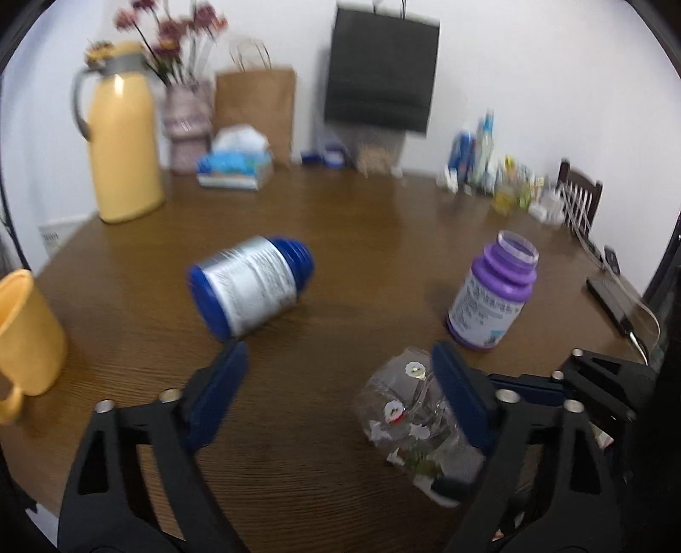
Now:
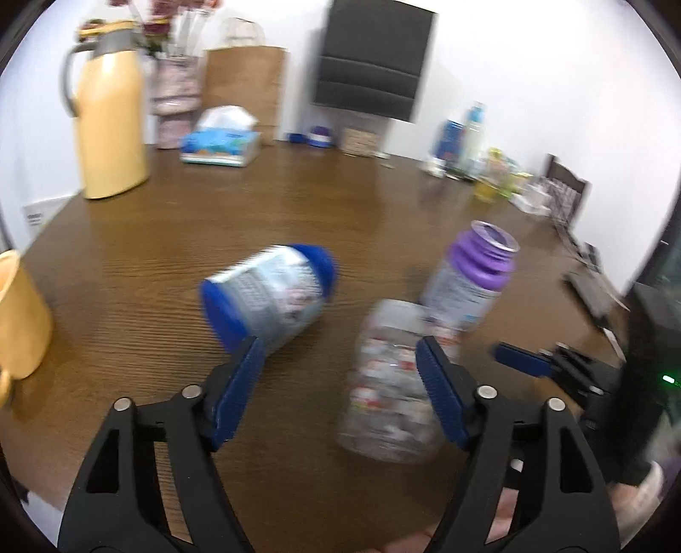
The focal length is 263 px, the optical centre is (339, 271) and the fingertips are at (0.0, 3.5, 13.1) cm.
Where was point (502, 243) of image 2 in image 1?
[524, 252]
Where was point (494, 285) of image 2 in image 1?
[517, 296]
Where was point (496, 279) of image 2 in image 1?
[518, 290]
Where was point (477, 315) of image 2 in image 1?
[501, 329]
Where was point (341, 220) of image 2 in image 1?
[359, 239]
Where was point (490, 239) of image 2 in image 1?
[513, 249]
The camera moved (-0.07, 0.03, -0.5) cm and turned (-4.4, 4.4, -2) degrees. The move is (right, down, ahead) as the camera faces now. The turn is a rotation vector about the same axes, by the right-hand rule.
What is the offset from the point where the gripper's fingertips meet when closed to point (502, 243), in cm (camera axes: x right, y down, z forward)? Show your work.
Match in image 1: (524, 252)
Lens distortion: too large to triangulate
Depth by eye ≈ 19.6 cm
Right of the camera ≈ 14.2 cm
Down from the camera ≈ -2.4 cm
From the fingertips = (right, down, depth) − fingertips = (14.2, -2.4, 19.6) − (0.0, 3.5, 13.1) = (14.2, -5.9, 6.5) cm
Would closing now pinch that exact spot? no
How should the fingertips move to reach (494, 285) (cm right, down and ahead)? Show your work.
Match in image 1: (517, 296)
Lens distortion: too large to triangulate
Depth by eye ≈ 19.3 cm
Right of the camera ≈ 13.0 cm
Down from the camera ≈ 1.2 cm
From the fingertips = (right, down, depth) − fingertips = (13.0, 1.2, 19.3) − (0.0, 3.5, 13.1) = (13.0, -2.3, 6.2) cm
Would closing now pinch that exact spot? no
